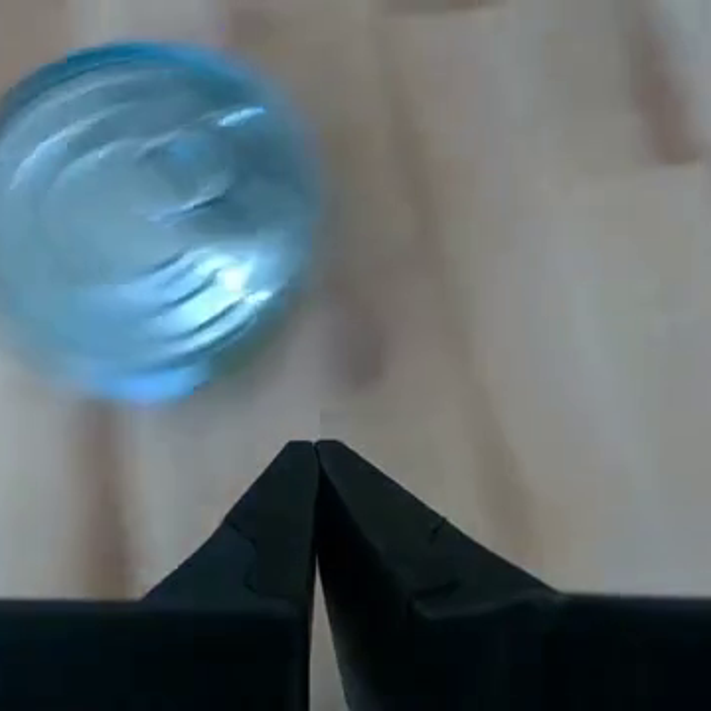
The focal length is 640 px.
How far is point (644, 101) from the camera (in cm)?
18.9
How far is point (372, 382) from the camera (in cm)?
16.9
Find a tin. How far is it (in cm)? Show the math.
Position in the image: (137, 218)
Endpoints: (79, 391), (191, 47)
Size in pixels = √((191 - 79)² + (391 - 47)²) = 362 px
Actual size ≈ 9.9 cm
Distance from the camera = focal length · actual size / size in pixels = 640 · 9.9 / 362 = 17.5 cm
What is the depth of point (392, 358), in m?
0.171
